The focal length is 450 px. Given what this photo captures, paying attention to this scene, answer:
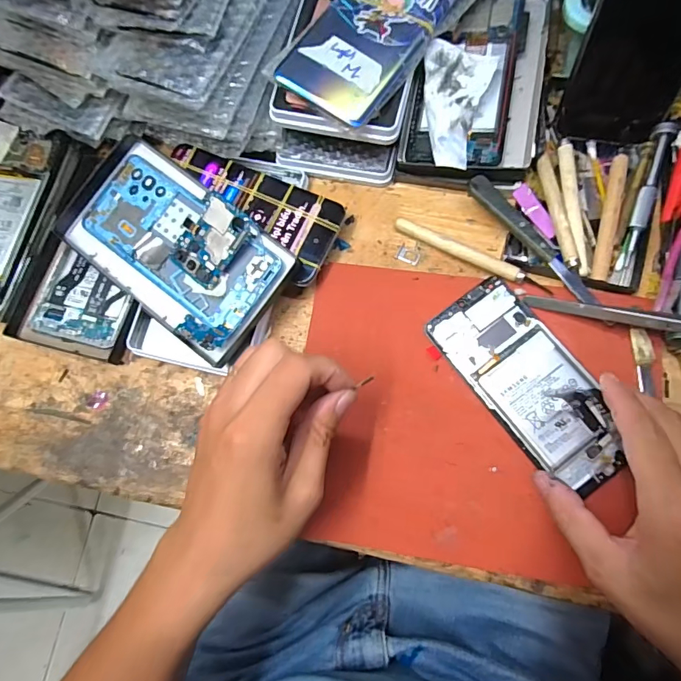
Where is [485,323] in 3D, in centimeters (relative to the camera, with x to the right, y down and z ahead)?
(10.7, -1.3, 33.1)

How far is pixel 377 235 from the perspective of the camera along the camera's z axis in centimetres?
36.7

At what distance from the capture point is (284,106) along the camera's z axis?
0.332 meters

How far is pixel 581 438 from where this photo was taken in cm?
30.1

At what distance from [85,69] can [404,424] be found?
13.59 inches

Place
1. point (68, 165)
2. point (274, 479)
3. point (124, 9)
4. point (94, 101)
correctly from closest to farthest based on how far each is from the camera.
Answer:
point (274, 479), point (124, 9), point (94, 101), point (68, 165)

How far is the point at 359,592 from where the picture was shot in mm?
444

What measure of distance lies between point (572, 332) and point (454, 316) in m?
0.085

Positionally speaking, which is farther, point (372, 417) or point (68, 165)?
point (68, 165)

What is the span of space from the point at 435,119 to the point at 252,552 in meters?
0.317

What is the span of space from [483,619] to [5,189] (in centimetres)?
57.8

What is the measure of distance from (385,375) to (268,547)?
0.146 metres

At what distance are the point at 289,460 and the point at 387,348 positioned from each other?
0.412ft

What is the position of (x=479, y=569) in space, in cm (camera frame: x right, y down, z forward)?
(9.2, 15.2, 29.7)

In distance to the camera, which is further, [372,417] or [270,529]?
[372,417]

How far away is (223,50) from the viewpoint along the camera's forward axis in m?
0.306

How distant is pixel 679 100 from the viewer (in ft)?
1.180

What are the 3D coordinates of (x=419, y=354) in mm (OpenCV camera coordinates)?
(59, 11, 333)

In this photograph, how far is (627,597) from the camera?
242 millimetres

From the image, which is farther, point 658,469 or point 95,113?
point 95,113

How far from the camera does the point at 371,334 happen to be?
0.342 metres

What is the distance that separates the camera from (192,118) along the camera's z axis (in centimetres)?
33.2

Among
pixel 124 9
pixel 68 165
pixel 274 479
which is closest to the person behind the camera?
pixel 274 479
